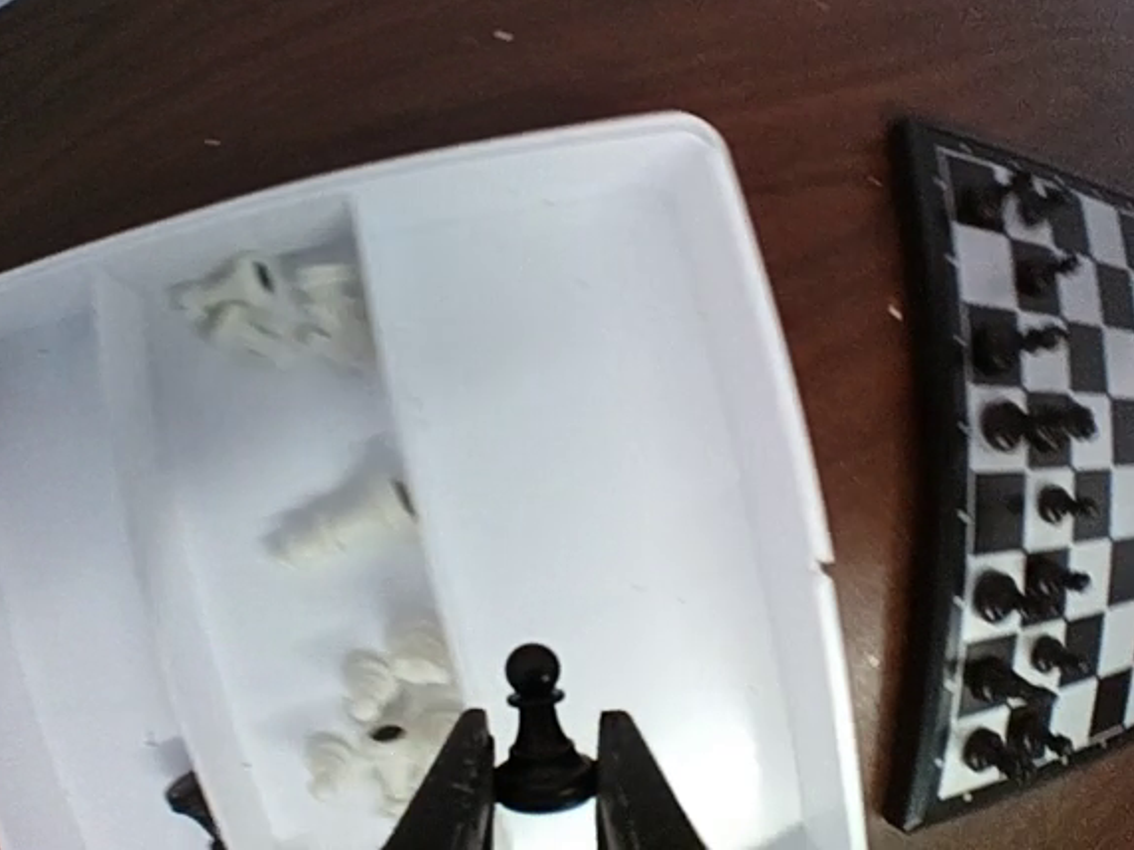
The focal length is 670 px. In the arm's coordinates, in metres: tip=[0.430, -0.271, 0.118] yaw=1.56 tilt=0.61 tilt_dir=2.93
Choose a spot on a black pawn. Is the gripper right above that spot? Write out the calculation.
Black pawn: at (547, 775)
Going straight down, the gripper lands at: (547, 737)
Offset right in the image ≈ -0.002 m
Offset up in the image ≈ -0.001 m
Image right, in the arm's axes = (cos(yaw), sin(yaw)) = (cos(1.56), sin(1.56)) = (0.011, 1.000)
Image up, in the arm's axes = (-sin(yaw), cos(yaw)) = (-1.000, 0.011)
Move = offset right × image right + offset up × image up = -0.002 × (0.011, 1.000) + (-0.001) × (-1.000, 0.011) = (0.001, -0.002) m
Target = tip + move = (0.430, -0.271) + (0.001, -0.002) = (0.431, -0.273) m
Distance to move = √(0.001² + (-0.002)²) = 0.002 m
Lined up (within 0.02 m)? 0.002 < 0.02, so yes
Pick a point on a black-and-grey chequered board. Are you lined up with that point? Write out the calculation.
Black-and-grey chequered board: at (1103, 302)
Going straight down, the gripper lands at: (547, 737)
Offset right in the image ≈ 0.267 m
Offset up in the image ≈ 0.117 m
Image right, in the arm's axes = (cos(yaw), sin(yaw)) = (cos(1.56), sin(1.56)) = (0.011, 1.000)
Image up, in the arm's axes = (-sin(yaw), cos(yaw)) = (-1.000, 0.011)
Move = offset right × image right + offset up × image up = 0.267 × (0.011, 1.000) + 0.117 × (-1.000, 0.011) = (-0.114, 0.268) m
Target = tip + move = (0.430, -0.271) + (-0.114, 0.268) = (0.316, -0.003) m
Distance to move = √((-0.114)² + 0.268²) = 0.291 m
Lined up (within 0.02 m)? 0.291 ≥ 0.02, so no
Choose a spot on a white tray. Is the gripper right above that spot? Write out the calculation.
White tray: at (582, 398)
Going straight down, the gripper lands at: (547, 737)
Offset right in the image ≈ 0.024 m
Offset up in the image ≈ 0.070 m
Image right, in the arm's axes = (cos(yaw), sin(yaw)) = (cos(1.56), sin(1.56)) = (0.011, 1.000)
Image up, in the arm's axes = (-sin(yaw), cos(yaw)) = (-1.000, 0.011)
Move = offset right × image right + offset up × image up = 0.024 × (0.011, 1.000) + 0.070 × (-1.000, 0.011) = (-0.070, 0.025) m
Target = tip + move = (0.430, -0.271) + (-0.070, 0.025) = (0.360, -0.246) m
Distance to move = √((-0.070)² + 0.025²) = 0.074 m
Lined up (within 0.02 m)? 0.074 ≥ 0.02, so no
